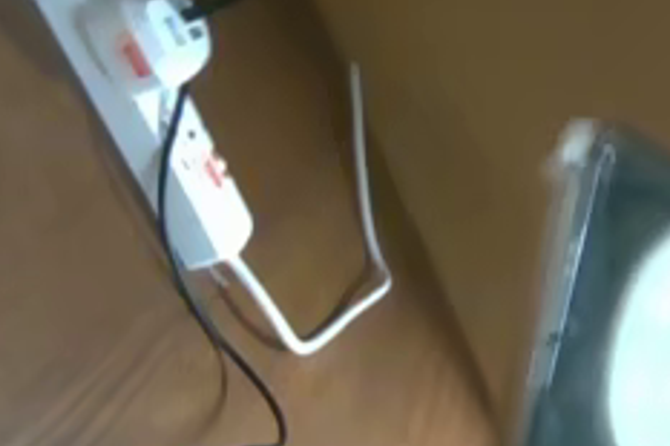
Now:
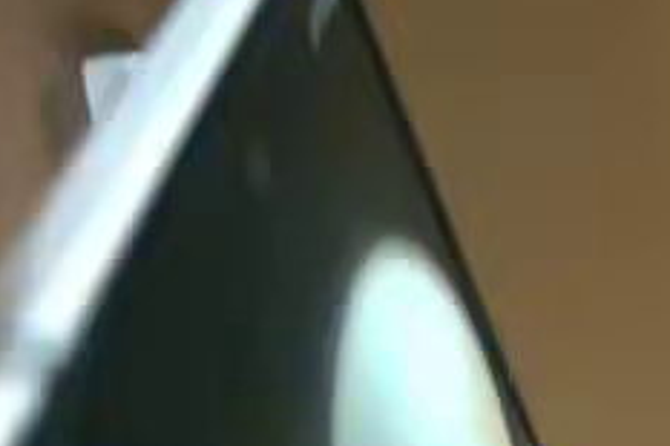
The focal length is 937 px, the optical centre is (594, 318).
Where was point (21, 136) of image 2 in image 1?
out of view
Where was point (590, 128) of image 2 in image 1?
out of view
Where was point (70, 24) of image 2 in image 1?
out of view
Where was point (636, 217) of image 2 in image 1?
out of view
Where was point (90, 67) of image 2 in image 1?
out of view
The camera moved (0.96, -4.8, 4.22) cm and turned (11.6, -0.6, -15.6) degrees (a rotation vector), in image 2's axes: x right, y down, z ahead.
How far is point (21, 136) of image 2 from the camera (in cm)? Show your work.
Same point in image 1: out of view, so can't triangulate
Estimated depth ≈ 42.2 cm
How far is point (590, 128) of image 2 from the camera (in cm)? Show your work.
Same point in image 1: out of view, so can't triangulate
Estimated depth ≈ 84.6 cm
